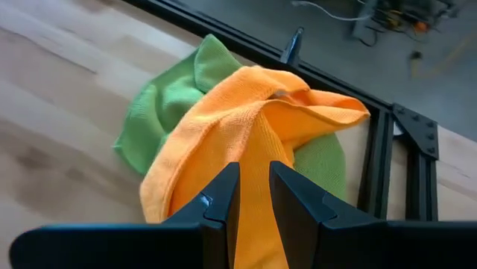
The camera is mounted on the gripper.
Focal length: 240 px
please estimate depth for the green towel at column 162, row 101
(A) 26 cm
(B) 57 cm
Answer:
A
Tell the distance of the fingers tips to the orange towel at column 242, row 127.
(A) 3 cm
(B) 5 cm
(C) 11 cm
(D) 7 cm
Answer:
D
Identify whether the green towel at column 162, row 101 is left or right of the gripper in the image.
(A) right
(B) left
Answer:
B
